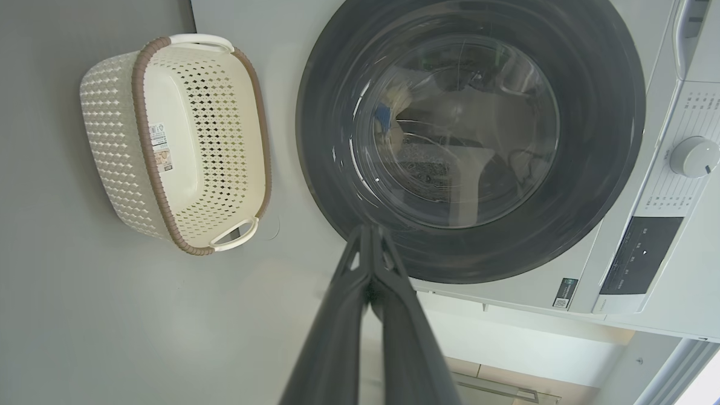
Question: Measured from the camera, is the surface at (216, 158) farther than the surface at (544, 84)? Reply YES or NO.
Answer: YES

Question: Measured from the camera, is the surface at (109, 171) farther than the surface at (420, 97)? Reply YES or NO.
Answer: NO

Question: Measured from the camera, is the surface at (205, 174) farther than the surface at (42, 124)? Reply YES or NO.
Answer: YES

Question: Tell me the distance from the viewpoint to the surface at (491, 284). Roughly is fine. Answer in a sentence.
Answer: In camera coordinates, the surface at (491, 284) has a depth of 0.51 m.

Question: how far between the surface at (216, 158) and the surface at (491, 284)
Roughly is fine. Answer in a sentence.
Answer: Between the surface at (216, 158) and the surface at (491, 284), the distance is 0.54 m.

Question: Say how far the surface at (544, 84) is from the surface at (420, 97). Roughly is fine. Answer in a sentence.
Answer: A straight line from the surface at (544, 84) to the surface at (420, 97) would be 0.18 m long.

